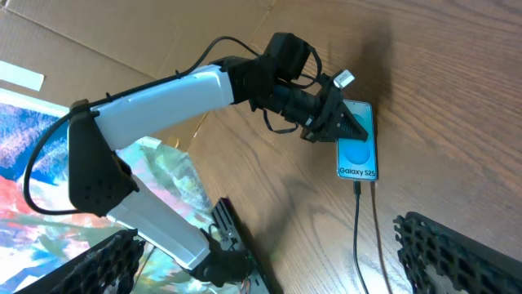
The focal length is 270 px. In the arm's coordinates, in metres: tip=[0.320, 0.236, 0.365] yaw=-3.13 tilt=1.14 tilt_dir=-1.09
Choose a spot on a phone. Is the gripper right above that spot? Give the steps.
Phone: pixel (356, 150)
Spot straight below the gripper: (469, 280)
Gap right in the image ≈ -0.093 m
Gap up in the image ≈ 0.201 m
Image right, in the arm's axes = (cos(yaw), sin(yaw)) = (cos(-3.13), sin(-3.13)) = (-1.000, -0.012)
Image up, in the arm's axes = (-sin(yaw), cos(yaw)) = (0.012, -1.000)
Move = gap right · image right + gap up · image up = -0.093 · (-1.000, -0.012) + 0.201 · (0.012, -1.000) = (0.095, -0.200) m
Target = tip + move = (0.320, 0.236) + (0.095, -0.200) = (0.415, 0.036) m
Length of the move = √(0.095² + (-0.200)²) = 0.221 m
Lined up (within 0.02 m)? 0.221 ≥ 0.02, so no
